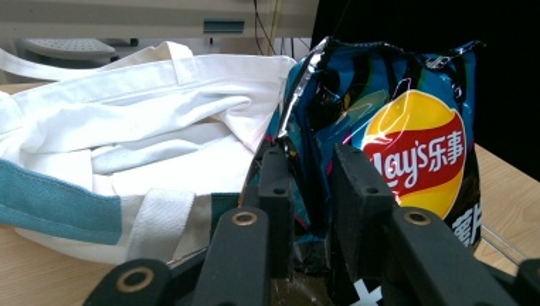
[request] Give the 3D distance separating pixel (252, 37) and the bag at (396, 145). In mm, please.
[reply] Straight line: 1568 mm.
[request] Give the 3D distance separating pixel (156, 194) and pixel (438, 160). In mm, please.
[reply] Straight line: 140 mm.
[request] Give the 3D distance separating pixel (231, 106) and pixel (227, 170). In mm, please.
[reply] Straight line: 79 mm.
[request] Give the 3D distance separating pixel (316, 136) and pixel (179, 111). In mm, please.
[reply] Straight line: 257 mm.
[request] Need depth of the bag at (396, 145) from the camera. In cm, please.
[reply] About 13.0 cm.
